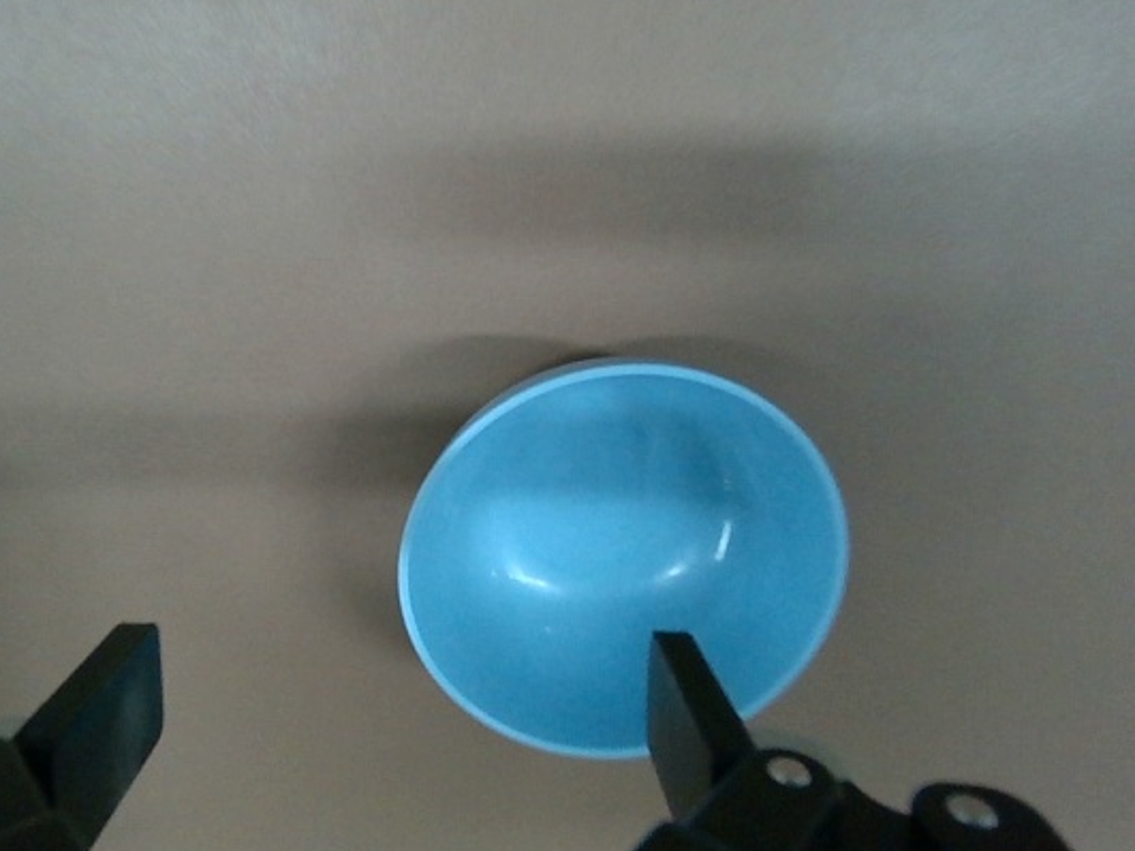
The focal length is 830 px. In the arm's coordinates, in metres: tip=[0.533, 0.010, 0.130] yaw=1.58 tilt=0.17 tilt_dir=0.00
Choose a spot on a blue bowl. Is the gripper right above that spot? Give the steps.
Blue bowl: at (623, 554)
Spot straight below the gripper: (423, 485)
Gap right in the image ≈ 0.070 m
Gap up in the image ≈ -0.045 m
Image right, in the arm's axes = (cos(yaw), sin(yaw)) = (cos(1.58), sin(1.58)) = (-0.009, 1.000)
Image up, in the arm's axes = (-sin(yaw), cos(yaw)) = (-1.000, -0.009)
Move = gap right × image right + gap up × image up = 0.070 × (-0.009, 1.000) + (-0.045) × (-1.000, -0.009) = (0.044, 0.070) m
Goal = tip + move = (0.533, 0.010) + (0.044, 0.070) = (0.577, 0.080) m
Distance to move = √(0.044² + 0.070²) = 0.083 m
Lined up (within 0.02 m)? 0.083 ≥ 0.02, so no
